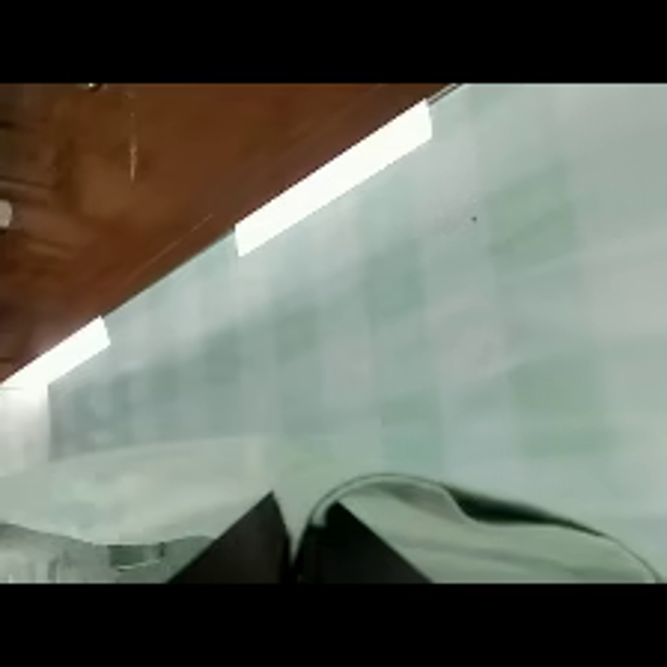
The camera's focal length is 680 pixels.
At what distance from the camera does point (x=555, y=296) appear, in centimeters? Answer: About 28.9 cm.
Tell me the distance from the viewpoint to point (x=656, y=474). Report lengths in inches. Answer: About 10.1 in.
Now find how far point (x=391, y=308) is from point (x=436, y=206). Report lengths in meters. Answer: About 0.056 m.
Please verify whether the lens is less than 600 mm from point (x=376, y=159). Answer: Yep.
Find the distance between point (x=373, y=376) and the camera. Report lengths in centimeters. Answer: About 36.7 cm.
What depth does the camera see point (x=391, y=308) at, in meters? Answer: About 0.360 m.
